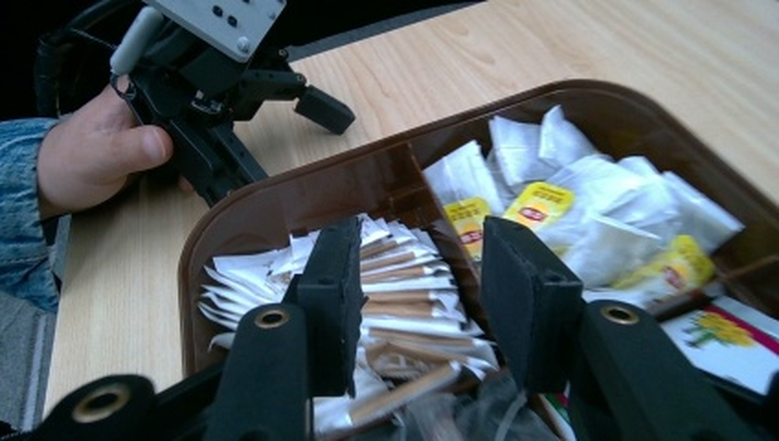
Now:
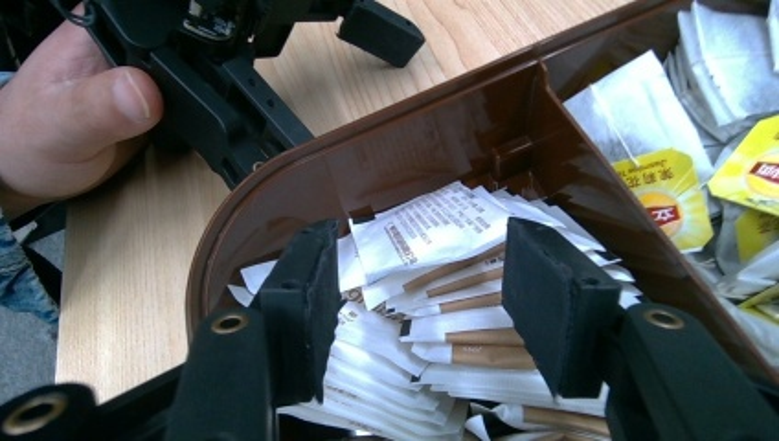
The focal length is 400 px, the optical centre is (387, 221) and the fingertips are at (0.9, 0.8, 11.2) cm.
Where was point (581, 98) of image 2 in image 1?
[438, 164]
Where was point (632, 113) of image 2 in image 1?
[462, 175]
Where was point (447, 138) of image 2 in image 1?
[360, 184]
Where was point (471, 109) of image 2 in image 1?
[379, 166]
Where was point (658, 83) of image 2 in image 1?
[475, 159]
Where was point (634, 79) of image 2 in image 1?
[463, 156]
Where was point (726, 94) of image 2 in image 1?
[510, 168]
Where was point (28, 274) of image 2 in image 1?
[45, 265]
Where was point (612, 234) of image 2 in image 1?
[450, 248]
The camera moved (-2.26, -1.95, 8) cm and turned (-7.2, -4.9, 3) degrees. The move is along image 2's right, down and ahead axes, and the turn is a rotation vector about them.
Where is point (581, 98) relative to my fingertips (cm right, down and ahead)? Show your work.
Same point in image 1: (438, 164)
Lens distortion: small
With the camera's turn undone = (438, 164) rotated by (7.2, 4.9, -3) degrees = (471, 107)
Shift in x = 471 − 581 = -110 px
Pixels from centre = 471 − 387 = 84 px
Depth = (focal length × move right − pixels from centre × move ahead) / shift = (400 × (-2.26) − 84 × 8) / (-110) = (-904 − 672) / (-110) = -1576 / (-110) = 14.3 cm
Right of the camera = (x − centre x) × depth / focal length = (581 − 387) × 14.3 / 400 = 6.9 cm
Down from the camera = (y − centre y) × depth / focal length = (98 − 221) × 14.3 / 400 = -4.4 cm
From the fingertips = (right, down, depth) − fingertips = (6.9, -4.4, 14.3) − (0.9, 0.8, 11.2) = (6.0, -5.2, 3.1) cm
Between the fingers? no
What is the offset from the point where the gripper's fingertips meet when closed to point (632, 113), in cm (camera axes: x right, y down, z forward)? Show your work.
Same point in image 1: (462, 175)
Lens distortion: small
With the camera's turn undone = (462, 175) rotated by (7.2, 4.9, -3) degrees = (496, 117)
Shift in x = 496 − 632 = -136 px
Pixels from centre = 496 − 387 = 109 px
Depth = (focal length × move right − pixels from centre × move ahead) / shift = (400 × (-2.26) − 109 × 8) / (-136) = (-904 − 872) / (-136) = -1776 / (-136) = 13.1 cm
Right of the camera = (x − centre x) × depth / focal length = (632 − 387) × 13.1 / 400 = 8.0 cm
Down from the camera = (y − centre y) × depth / focal length = (113 − 221) × 13.1 / 400 = -3.5 cm
From the fingertips = (right, down, depth) − fingertips = (8.0, -3.5, 13.1) − (0.9, 0.8, 11.2) = (7.1, -4.3, 1.9) cm
Between the fingers? no
